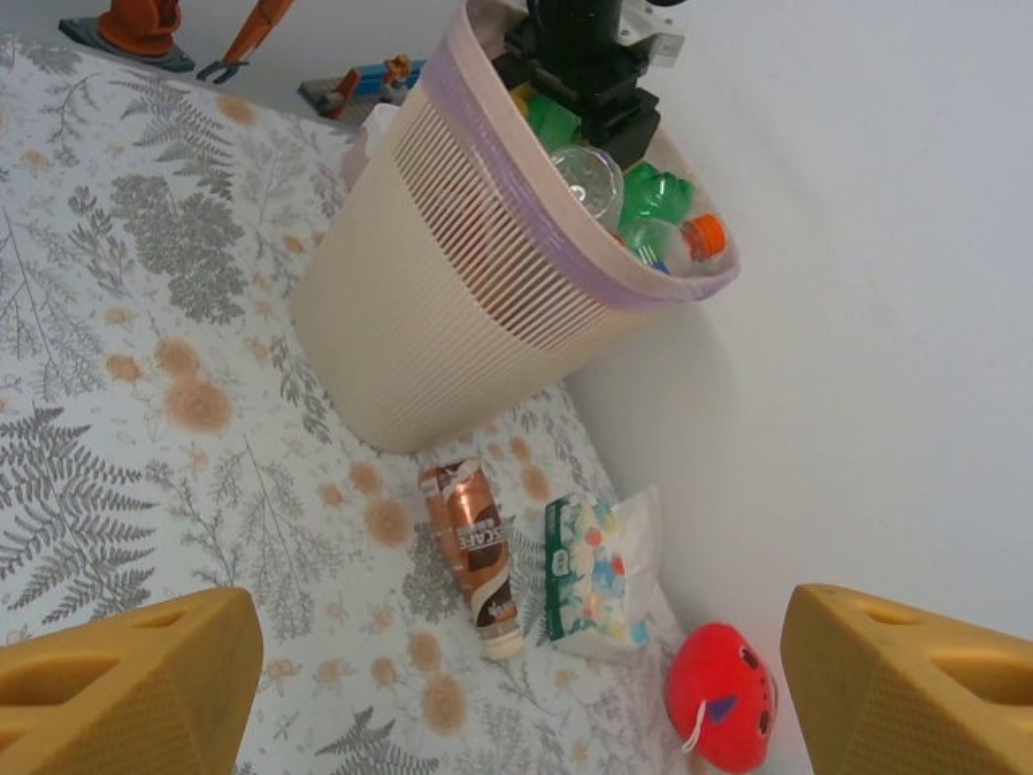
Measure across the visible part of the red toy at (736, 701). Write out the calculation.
Actual size ≈ 9.9 cm
Edges: (668, 684), (775, 711)
Size in pixels = √((775 − 668)² + (711 − 684)²) = 110 px
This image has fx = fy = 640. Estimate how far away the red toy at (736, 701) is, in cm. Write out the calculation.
Depth = focal length × actual size / size in pixels = 640 × 9.9 / 110 = 57.6 cm
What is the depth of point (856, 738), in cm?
7.6
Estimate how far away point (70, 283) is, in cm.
45.6
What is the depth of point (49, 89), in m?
0.528
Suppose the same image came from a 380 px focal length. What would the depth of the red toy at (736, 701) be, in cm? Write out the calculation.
Depth = focal length × actual size / size in pixels = 380 × 9.9 / 110 = 34.2 cm
